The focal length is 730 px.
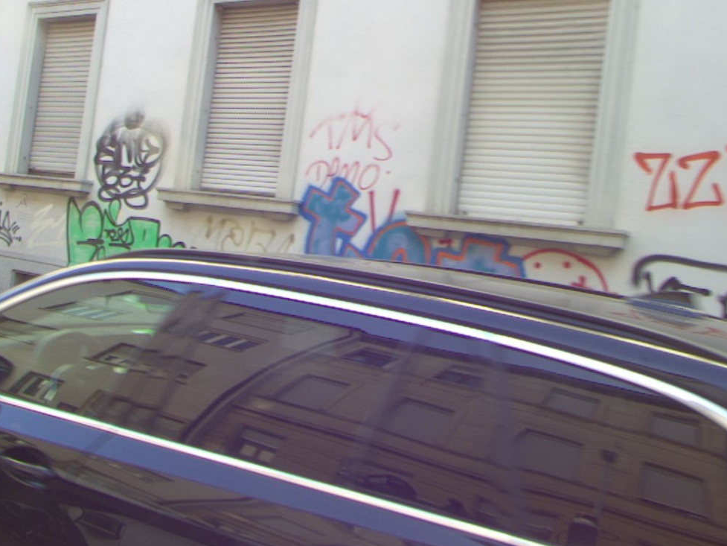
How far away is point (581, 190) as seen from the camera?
5.55 meters

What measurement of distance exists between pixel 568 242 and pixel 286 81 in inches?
123

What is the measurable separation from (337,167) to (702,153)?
2.85 meters

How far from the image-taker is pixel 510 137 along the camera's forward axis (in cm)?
578

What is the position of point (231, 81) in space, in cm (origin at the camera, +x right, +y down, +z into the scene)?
(-132, -183, 719)

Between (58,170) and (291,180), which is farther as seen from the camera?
(58,170)

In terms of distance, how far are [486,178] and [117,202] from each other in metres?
4.04

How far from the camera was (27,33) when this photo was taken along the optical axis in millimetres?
8555

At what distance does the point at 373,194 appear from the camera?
6217mm

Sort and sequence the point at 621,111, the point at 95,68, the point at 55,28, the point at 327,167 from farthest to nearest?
the point at 55,28, the point at 95,68, the point at 327,167, the point at 621,111

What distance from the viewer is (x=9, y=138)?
339 inches

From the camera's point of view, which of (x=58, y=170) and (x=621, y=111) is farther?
(x=58, y=170)

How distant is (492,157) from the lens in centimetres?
586

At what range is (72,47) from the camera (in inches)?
330

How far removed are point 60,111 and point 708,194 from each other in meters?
6.94

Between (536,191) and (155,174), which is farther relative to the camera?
(155,174)

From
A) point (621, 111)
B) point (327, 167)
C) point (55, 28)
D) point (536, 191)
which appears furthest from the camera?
point (55, 28)

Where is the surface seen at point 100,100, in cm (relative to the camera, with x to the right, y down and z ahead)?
(-290, -182, 792)

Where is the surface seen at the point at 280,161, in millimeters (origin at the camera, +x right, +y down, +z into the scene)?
(-780, -1008, 6797)

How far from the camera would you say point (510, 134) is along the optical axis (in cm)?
578

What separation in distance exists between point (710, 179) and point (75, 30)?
697 centimetres

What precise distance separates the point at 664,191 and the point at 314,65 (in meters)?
3.15

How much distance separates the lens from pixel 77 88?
8.30 metres
